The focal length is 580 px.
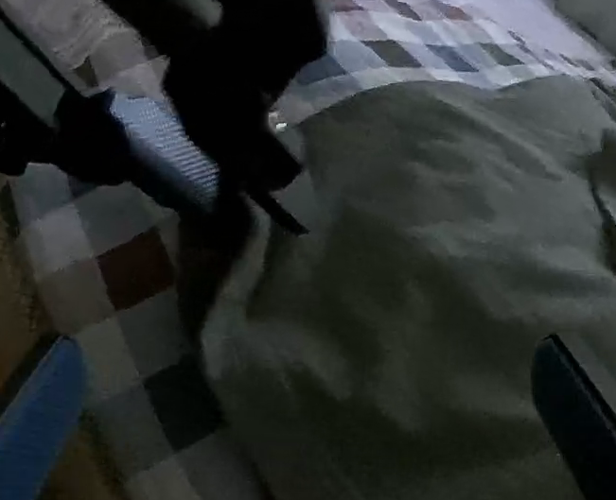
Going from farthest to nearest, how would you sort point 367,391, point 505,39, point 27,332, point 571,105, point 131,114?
point 505,39 → point 571,105 → point 27,332 → point 367,391 → point 131,114

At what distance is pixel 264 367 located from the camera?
16.5 cm

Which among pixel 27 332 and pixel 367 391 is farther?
pixel 27 332

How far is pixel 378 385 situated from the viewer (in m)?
0.160

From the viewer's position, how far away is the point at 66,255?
0.625ft

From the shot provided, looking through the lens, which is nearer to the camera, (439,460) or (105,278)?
(439,460)

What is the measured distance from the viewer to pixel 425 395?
0.517ft

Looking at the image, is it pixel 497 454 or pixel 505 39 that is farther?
pixel 505 39

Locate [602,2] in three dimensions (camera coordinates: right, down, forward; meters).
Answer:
(0.388, -0.313, 0.642)

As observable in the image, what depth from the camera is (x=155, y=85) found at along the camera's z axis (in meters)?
0.224

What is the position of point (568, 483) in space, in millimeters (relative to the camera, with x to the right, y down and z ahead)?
(69, 65, 137)

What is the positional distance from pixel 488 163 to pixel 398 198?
0.045 m

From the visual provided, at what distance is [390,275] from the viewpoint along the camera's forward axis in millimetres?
178

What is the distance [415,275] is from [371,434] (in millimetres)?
52

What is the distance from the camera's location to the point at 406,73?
24.6 cm

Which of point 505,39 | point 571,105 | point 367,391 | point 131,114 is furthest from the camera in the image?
point 505,39

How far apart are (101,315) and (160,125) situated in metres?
0.072

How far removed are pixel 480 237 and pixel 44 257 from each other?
14.9 centimetres

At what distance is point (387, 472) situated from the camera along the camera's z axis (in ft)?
0.479

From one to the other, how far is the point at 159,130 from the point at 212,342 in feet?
0.207

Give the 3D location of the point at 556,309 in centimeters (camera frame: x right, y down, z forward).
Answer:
(7.9, 2.1, 17.5)

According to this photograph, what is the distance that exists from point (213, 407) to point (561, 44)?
1.751 ft

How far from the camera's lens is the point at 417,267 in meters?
0.179
